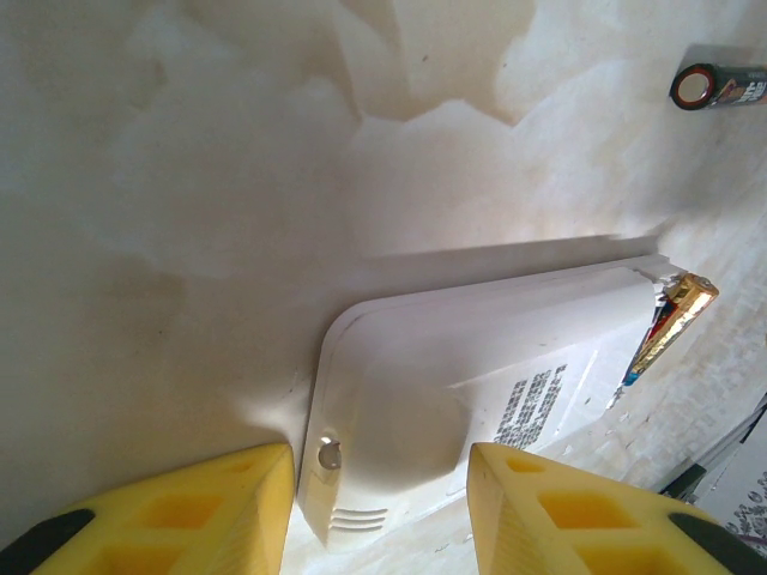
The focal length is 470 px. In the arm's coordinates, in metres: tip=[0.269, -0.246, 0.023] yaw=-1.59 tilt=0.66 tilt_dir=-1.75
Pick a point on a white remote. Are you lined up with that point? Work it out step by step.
White remote: at (479, 373)
Where the gripper would land if lowered vertically: (379, 463)
Error right in the image ≈ 0.015 m
Error up in the image ≈ 0.022 m
Image right, in the arm's axes = (cos(yaw), sin(yaw)) = (cos(-1.59), sin(-1.59)) = (-0.019, -1.000)
Image up, in the arm's axes = (-sin(yaw), cos(yaw)) = (1.000, -0.019)
Move = error right · image right + error up · image up = 0.015 · (-0.019, -1.000) + 0.022 · (1.000, -0.019) = (0.022, -0.015) m
Target = tip + move = (0.269, -0.246) + (0.022, -0.015) = (0.291, -0.261) m
Length of the move = √(0.022² + (-0.015)²) = 0.027 m
Lined up (within 0.02 m)? 0.027 ≥ 0.02, so no
